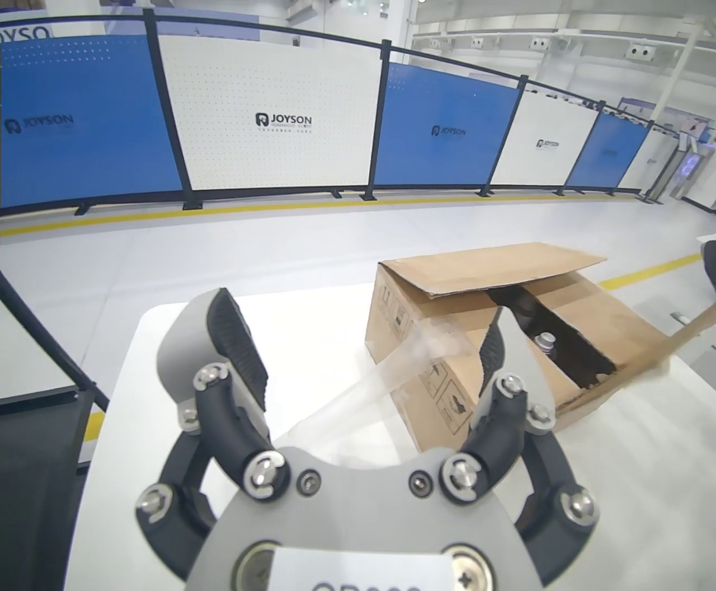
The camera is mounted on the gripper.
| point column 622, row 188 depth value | 353 cm. |
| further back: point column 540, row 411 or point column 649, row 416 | Point column 649, row 416. |
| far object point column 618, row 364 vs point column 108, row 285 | Point column 108, row 285. |
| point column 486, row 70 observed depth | 204 cm. |
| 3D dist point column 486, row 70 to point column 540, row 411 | 285 cm. |
